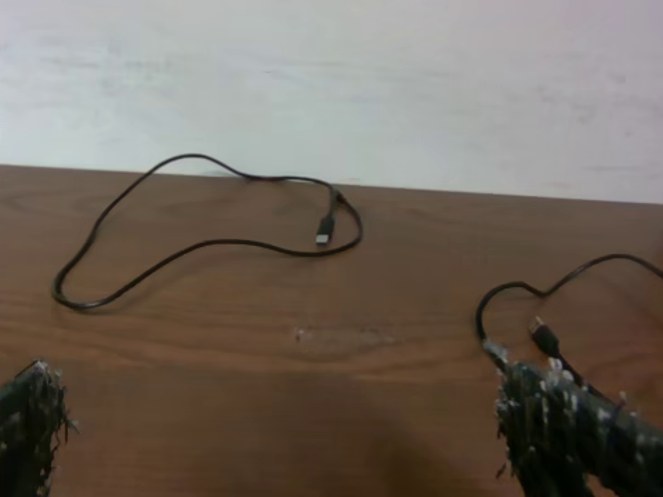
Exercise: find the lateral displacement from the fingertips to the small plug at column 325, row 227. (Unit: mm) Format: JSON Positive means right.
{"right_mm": 61}
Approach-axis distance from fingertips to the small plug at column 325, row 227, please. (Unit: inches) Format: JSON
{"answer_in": 15.4}
